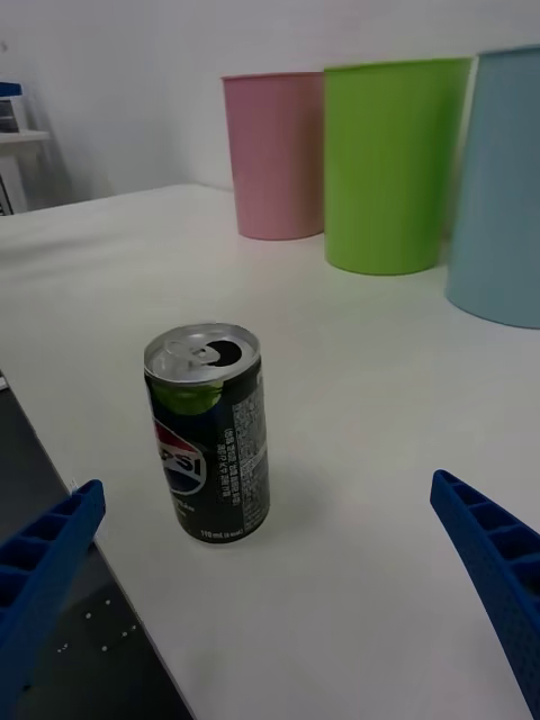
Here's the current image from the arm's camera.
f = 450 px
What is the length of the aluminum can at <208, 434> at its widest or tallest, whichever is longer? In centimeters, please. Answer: 11.1 centimeters.
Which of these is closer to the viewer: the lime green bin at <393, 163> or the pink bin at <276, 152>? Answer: The lime green bin.
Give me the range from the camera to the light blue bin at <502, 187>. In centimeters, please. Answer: 37.7 centimeters.
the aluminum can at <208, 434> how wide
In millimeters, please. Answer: 50 millimeters.
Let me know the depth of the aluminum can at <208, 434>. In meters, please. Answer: 0.188 meters.
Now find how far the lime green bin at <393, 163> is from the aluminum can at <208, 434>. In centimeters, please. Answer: 41.7 centimeters.
